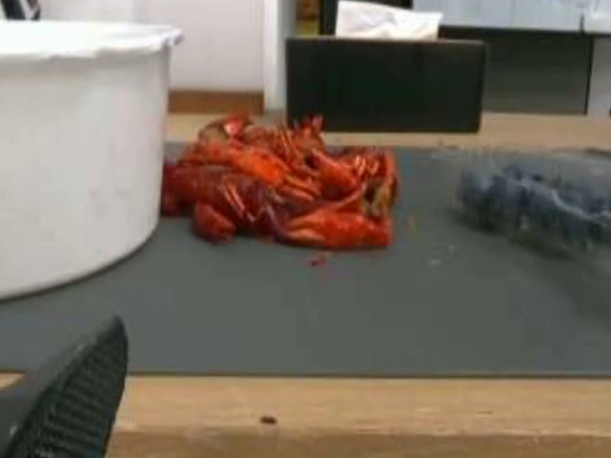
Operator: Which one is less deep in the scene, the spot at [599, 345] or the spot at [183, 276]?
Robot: The spot at [599, 345] is closest.
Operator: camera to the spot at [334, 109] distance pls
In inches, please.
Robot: That's 27.9 inches.
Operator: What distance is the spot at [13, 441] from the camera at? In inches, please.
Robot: 3.3 inches from the camera.
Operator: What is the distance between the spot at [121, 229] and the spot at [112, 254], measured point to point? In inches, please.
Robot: ~0.4 inches
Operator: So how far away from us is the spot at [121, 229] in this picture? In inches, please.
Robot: 13.3 inches, roughly.
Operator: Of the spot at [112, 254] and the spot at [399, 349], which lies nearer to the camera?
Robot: I'd say the spot at [399, 349].
